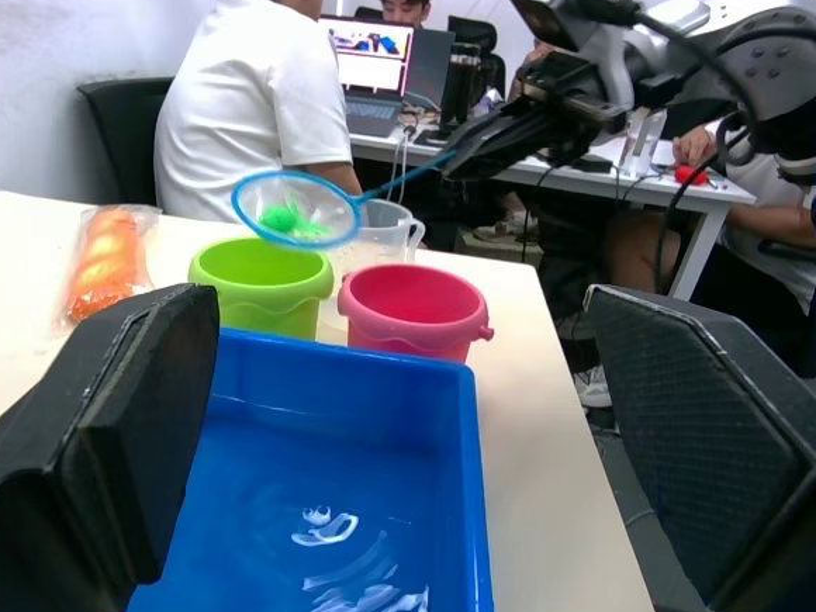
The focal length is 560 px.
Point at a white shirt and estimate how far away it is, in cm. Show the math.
Location: (255, 102)
Edge pixels: (159, 117), (342, 94)
Size in pixels = √((342 − 159)² + (117 − 94)²) = 184 px
Real size ≈ 32.9 cm
Depth = focal length × real size / size in pixels = 560 × 32.9 / 184 = 100.1 cm
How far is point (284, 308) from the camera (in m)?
0.409
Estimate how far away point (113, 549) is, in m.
0.065
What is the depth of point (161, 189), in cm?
101.1
